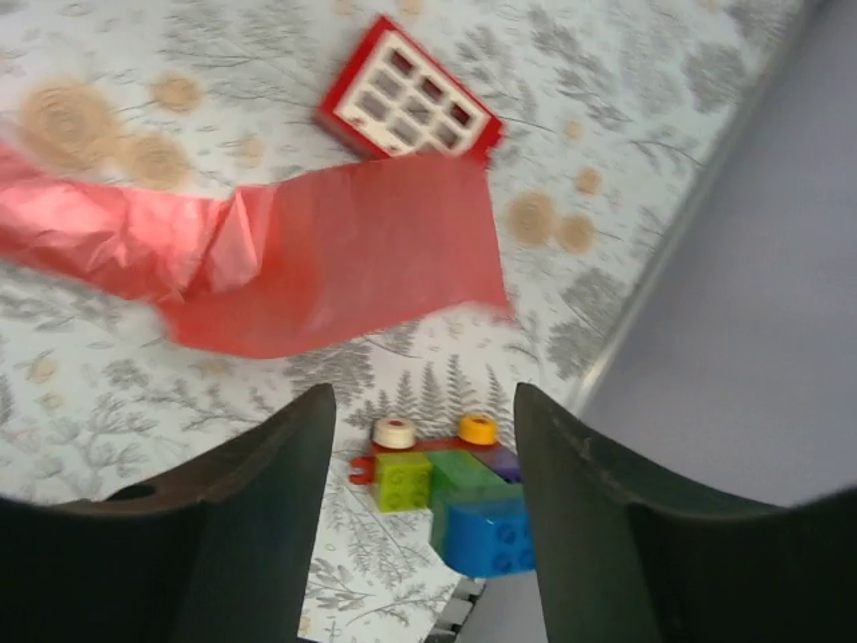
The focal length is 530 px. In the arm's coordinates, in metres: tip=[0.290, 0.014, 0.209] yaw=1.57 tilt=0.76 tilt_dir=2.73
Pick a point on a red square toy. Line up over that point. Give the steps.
Red square toy: at (394, 103)
Spot straight below the gripper: (317, 302)
Gap right in the image ~ 0.042 m
Gap up in the image ~ 0.115 m
Image right, in the arm's axes = (cos(yaw), sin(yaw)) = (cos(1.57), sin(1.57)) = (0.001, 1.000)
Image up, in the arm's axes = (-sin(yaw), cos(yaw)) = (-1.000, 0.001)
Move = gap right * image right + gap up * image up = 0.042 * (0.001, 1.000) + 0.115 * (-1.000, 0.001) = (-0.115, 0.042) m
Goal = tip + move = (0.290, 0.014) + (-0.115, 0.042) = (0.175, 0.056) m
Length of the move = sqrt((-0.115)**2 + 0.042**2) = 0.122 m
Lined up before the move (within 0.02 m)? 0.122 >= 0.02, so no
